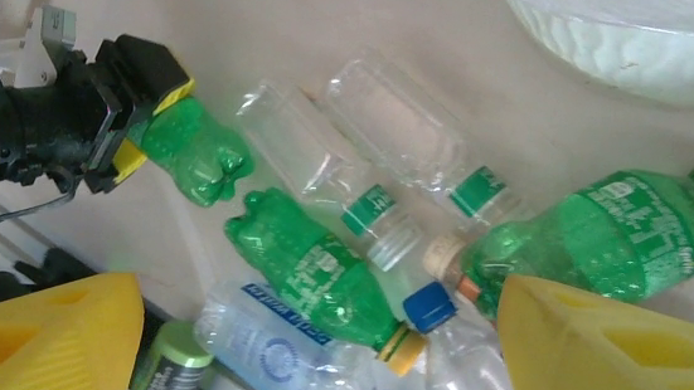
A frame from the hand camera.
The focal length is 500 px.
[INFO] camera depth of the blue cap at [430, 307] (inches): 12.4
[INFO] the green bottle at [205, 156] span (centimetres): 8.1
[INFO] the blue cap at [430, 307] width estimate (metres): 0.028
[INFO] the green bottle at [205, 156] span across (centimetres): 5.2
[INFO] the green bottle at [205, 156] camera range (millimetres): 361
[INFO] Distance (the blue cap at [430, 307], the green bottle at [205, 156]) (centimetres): 18.5
